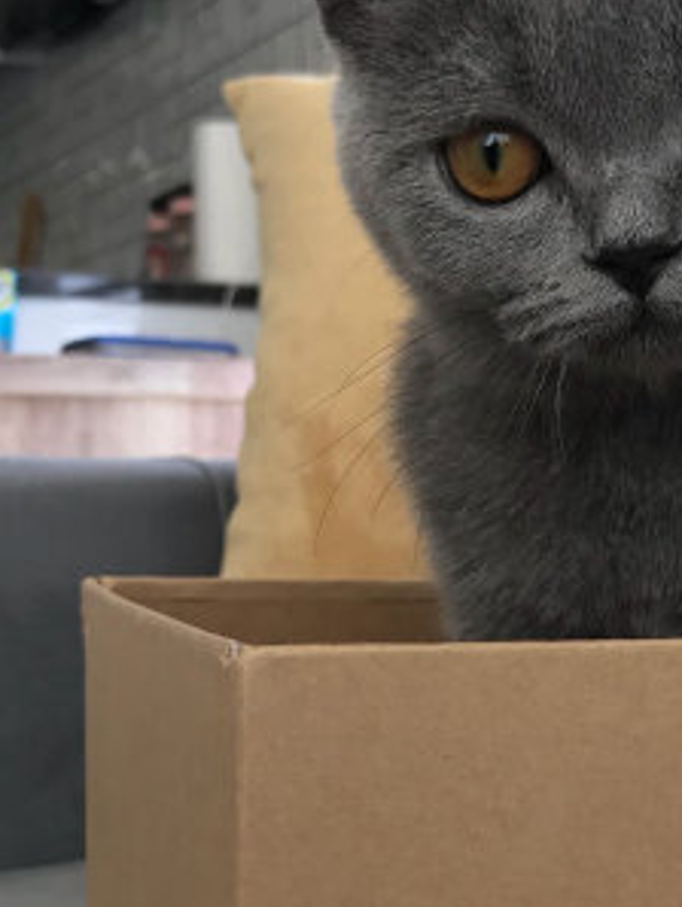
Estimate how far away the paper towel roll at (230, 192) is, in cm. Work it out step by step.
Opposite edges: (221, 117), (229, 287)
True size ~ 26.6 cm
Size in pixels = sqrt((229 - 221)**2 + (287 - 117)**2) = 170 px
Focal length ~ 1820 px
Distance = focal length * true size / size in pixels = 1820 * 26.6 / 170 = 284.8 cm
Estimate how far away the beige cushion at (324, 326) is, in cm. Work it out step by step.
Opposite edges: (327, 75), (324, 580)
True size ~ 35.4 cm
Size in pixels = sqrt((327 - 324)**2 + (580 - 75)**2) = 505 px
Distance = focal length * true size / size in pixels = 1820 * 35.4 / 505 = 127.6 cm
